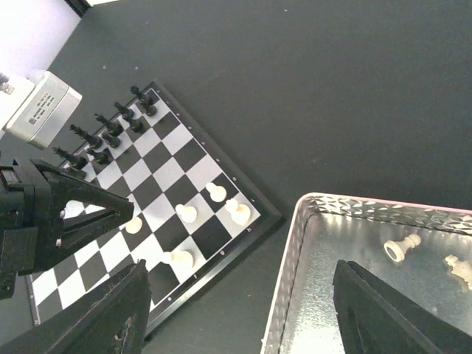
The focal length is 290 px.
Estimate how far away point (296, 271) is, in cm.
23.9
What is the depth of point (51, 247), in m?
0.19
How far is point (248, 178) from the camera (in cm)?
29.8
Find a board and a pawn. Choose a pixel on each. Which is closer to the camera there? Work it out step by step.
Board: at (161, 167), depth ~ 33.1 cm
Pawn: at (395, 250), depth ~ 20.5 cm
Comparison: 20.5 < 33.1
Closer to the camera: pawn
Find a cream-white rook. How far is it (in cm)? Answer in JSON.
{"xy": [217, 192], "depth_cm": 27.5}
